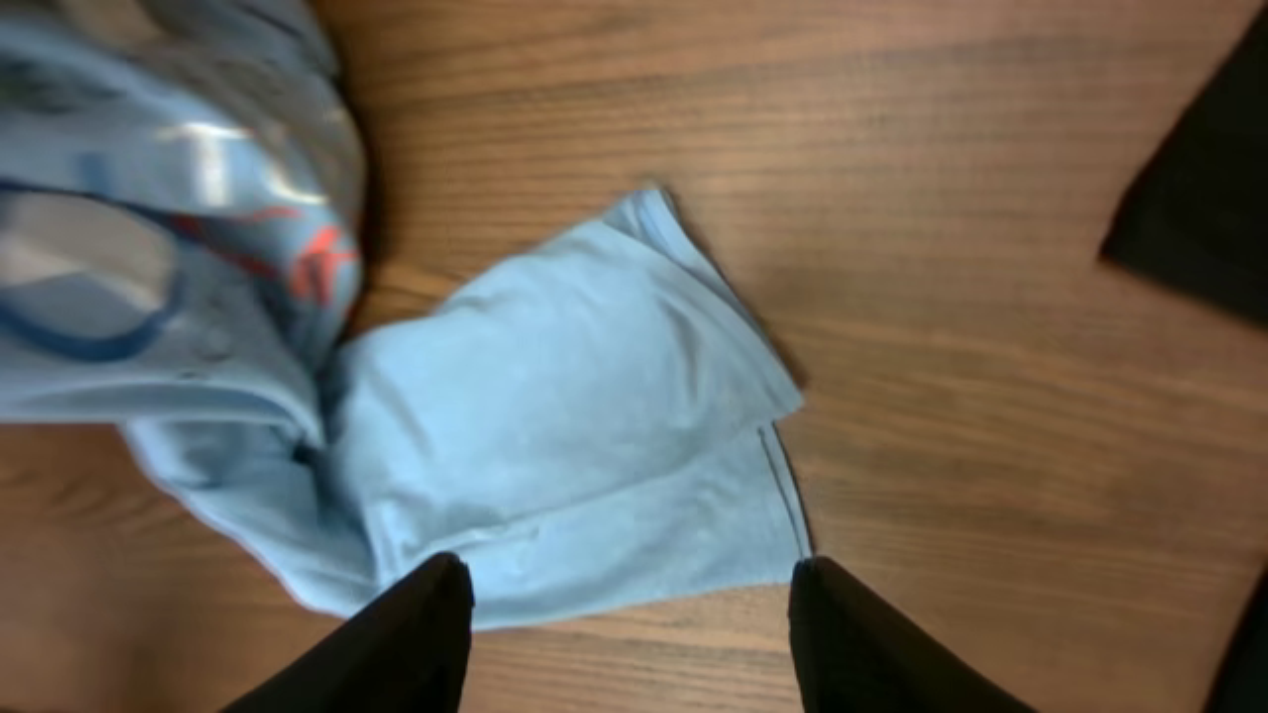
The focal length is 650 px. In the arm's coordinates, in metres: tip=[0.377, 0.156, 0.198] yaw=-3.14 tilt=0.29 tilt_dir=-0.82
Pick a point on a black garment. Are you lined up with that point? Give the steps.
Black garment: at (1191, 224)
Where the gripper would land: (721, 334)
Gap right in the image ≈ 0.175 m
Gap up in the image ≈ 0.052 m
Image right, in the arm's axes = (cos(yaw), sin(yaw)) = (cos(-3.14), sin(-3.14)) = (-1.000, -0.002)
Image up, in the arm's axes = (-sin(yaw), cos(yaw)) = (0.002, -1.000)
Move = gap right * image right + gap up * image up = 0.175 * (-1.000, -0.002) + 0.052 * (0.002, -1.000) = (-0.175, -0.052) m
Target = tip + move = (0.377, 0.156) + (-0.175, -0.052) = (0.202, 0.104) m
Distance to move = sqrt((-0.175)^2 + (-0.052)^2) = 0.183 m
Lined up (within 0.02 m)? 0.183 >= 0.02, so no
